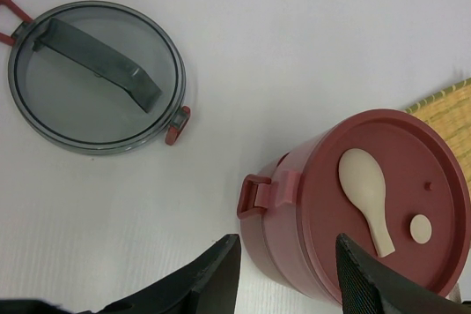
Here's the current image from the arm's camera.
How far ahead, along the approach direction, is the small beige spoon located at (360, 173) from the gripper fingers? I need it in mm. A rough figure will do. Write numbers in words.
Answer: Seventy-eight millimetres
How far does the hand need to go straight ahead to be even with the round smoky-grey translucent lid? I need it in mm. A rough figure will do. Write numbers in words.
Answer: One hundred sixty-six millimetres
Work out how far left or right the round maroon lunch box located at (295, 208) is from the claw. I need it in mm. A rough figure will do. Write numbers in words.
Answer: Right: six millimetres
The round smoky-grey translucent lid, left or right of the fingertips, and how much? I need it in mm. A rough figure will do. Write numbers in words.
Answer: Left: one hundred forty-nine millimetres
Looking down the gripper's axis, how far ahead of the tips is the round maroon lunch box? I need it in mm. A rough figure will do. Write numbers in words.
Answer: Fifty-one millimetres
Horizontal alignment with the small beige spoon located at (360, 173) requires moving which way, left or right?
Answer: Right
